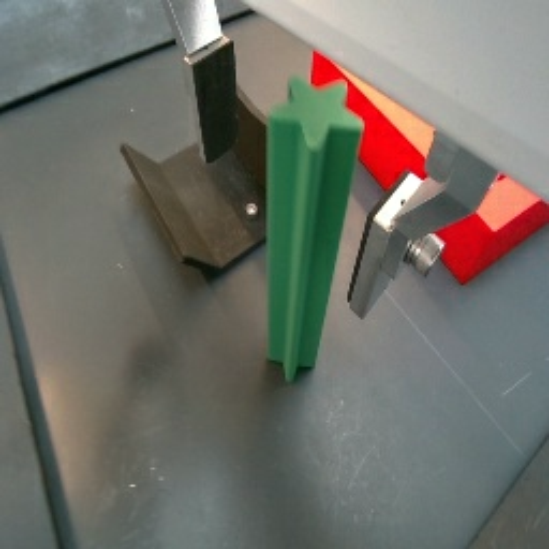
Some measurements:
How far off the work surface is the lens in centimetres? ~22.3 cm
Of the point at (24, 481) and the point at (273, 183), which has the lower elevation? The point at (24, 481)
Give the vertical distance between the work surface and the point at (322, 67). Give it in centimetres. ~3.7 cm
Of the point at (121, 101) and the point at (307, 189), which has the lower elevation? The point at (121, 101)
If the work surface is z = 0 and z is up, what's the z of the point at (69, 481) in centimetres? ~0.0 cm
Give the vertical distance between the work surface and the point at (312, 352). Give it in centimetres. ~1.8 cm
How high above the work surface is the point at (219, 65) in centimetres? ~14.3 cm
